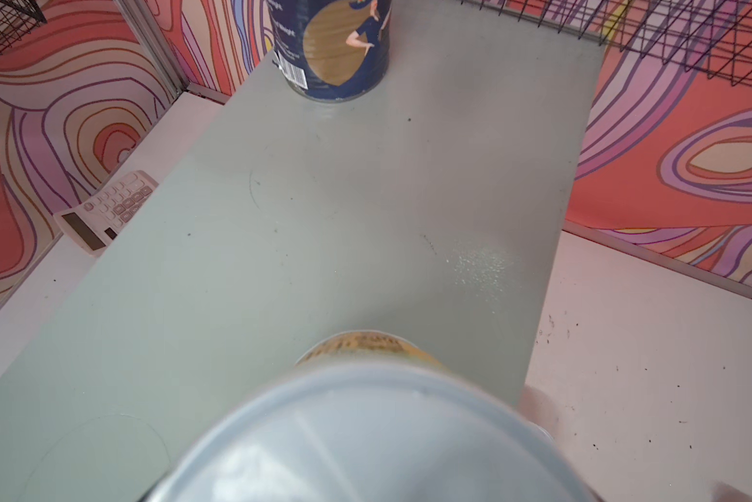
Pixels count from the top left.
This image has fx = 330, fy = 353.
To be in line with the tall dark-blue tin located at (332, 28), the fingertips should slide 1.2 cm to the left.
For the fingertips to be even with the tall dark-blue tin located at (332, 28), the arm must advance 13.0 cm.
